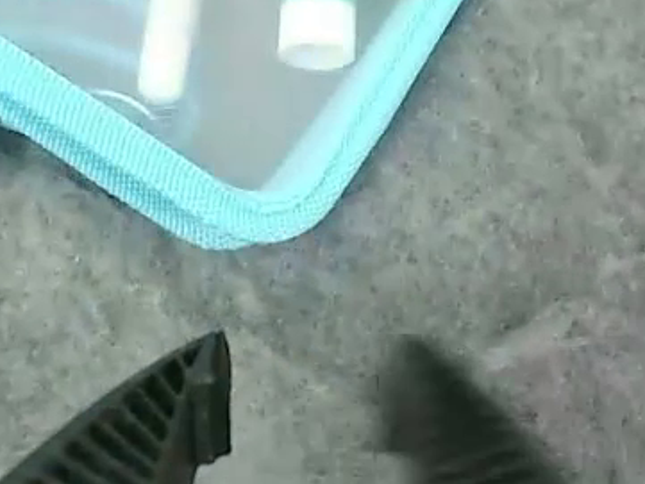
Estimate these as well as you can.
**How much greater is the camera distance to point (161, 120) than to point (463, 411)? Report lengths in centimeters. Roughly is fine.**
Point (161, 120) is farther from the camera than point (463, 411) by 9 cm.

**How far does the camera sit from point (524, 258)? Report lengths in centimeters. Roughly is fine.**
The camera depth at point (524, 258) is 22 cm.

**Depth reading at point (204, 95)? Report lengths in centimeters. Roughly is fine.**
Along the camera's viewing axis, point (204, 95) is 21 cm out.

